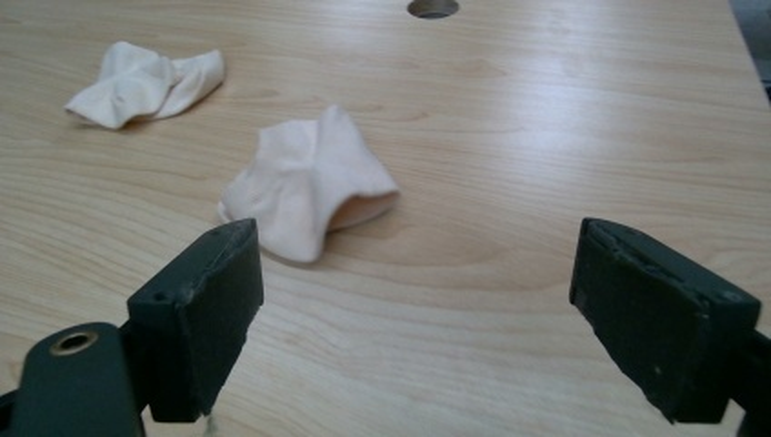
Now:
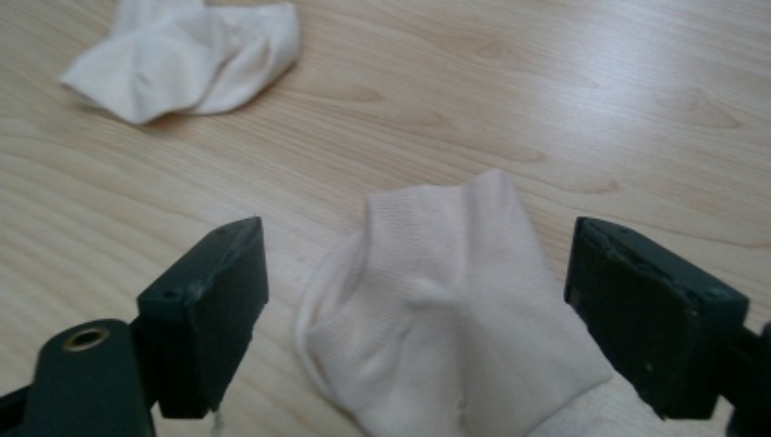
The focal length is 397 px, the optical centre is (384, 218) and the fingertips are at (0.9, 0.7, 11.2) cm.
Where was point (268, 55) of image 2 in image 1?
[200, 78]
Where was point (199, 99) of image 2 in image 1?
[157, 108]
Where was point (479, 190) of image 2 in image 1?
[323, 118]
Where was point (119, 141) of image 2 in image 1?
[105, 140]
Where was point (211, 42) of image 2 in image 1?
[164, 76]
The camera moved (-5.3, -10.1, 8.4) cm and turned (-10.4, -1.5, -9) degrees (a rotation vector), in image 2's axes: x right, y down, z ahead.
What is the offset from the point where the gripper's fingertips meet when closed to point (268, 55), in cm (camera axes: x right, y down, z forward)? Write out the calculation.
Same point in image 1: (200, 78)
Lens distortion: small
Without the rotation = (200, 78) rotated by (10.4, 1.5, 9) degrees = (228, -37)
Disparity in y = -37 - 55 = -92 px
Pixels from centre = -37 - 218 = -255 px
Depth = (focal length * move down - pixels from centre * move ahead) / disparity = (397 * (-10.1) - (-255) * 8.4) / (-92) = (-4009.7 - (-2142)) / (-92) = -1867.7 / (-92) = 20.3 cm
Right of the camera = (x - centre x) * depth / focal length = (268 - 384) * 20.3 / 397 = -5.9 cm
Down from the camera = (y - centre y) * depth / focal length = (55 - 218) * 20.3 / 397 = -8.3 cm
Offset = (right, down, depth) - fingertips = (-5.9, -8.3, 20.3) - (0.9, 0.7, 11.2) = (-6.8, -9.0, 9.1) cm
Would the fingertips close on that exact spot? no
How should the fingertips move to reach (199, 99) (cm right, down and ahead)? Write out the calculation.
Same point in image 1: (157, 108)
Lens distortion: small
Without the rotation = (157, 108) rotated by (10.4, 1.5, 9) degrees = (180, -9)
Disparity in y = -9 - 99 = -108 px
Pixels from centre = -9 - 218 = -227 px
Depth = (focal length * move down - pixels from centre * move ahead) / disparity = (397 * (-10.1) - (-227) * 8.4) / (-108) = (-4009.7 - (-1906.8)) / (-108) = -2102.9 / (-108) = 19.5 cm
Right of the camera = (x - centre x) * depth / focal length = (199 - 384) * 19.5 / 397 = -9.1 cm
Down from the camera = (y - centre y) * depth / focal length = (99 - 218) * 19.5 / 397 = -5.8 cm
Offset = (right, down, depth) - fingertips = (-9.1, -5.8, 19.5) - (0.9, 0.7, 11.2) = (-10.0, -6.5, 8.3) cm
Would the fingertips close on that exact spot? no
